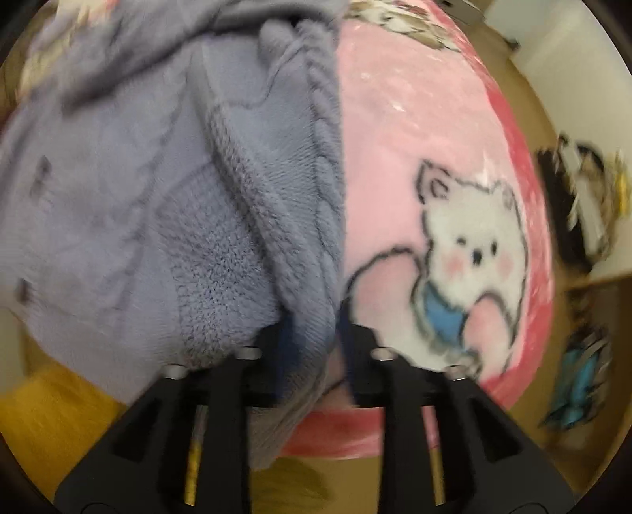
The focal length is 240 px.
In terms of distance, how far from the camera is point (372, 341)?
0.085 metres

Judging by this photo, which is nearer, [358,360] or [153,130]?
[358,360]

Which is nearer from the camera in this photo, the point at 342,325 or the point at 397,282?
the point at 342,325

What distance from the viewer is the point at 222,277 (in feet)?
0.359

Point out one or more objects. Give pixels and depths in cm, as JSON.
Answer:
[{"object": "white bear", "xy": [474, 253], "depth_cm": 13.6}]

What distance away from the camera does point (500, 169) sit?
164 mm

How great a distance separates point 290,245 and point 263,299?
28 mm

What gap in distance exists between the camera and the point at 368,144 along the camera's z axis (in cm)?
14.4

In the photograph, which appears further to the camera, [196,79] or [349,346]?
[196,79]

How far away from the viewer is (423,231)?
13.4cm

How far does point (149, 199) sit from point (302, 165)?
9.0cm

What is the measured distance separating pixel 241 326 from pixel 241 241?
0.040 m

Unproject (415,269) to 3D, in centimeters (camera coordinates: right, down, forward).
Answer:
(5.7, 1.1, 12.9)

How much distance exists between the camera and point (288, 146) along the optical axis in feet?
0.413

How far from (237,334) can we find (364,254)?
7.6cm

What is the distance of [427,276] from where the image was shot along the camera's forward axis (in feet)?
0.422

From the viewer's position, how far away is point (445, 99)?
0.176m

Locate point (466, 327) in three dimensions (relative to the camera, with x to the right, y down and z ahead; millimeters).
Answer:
(96, 49, 126)
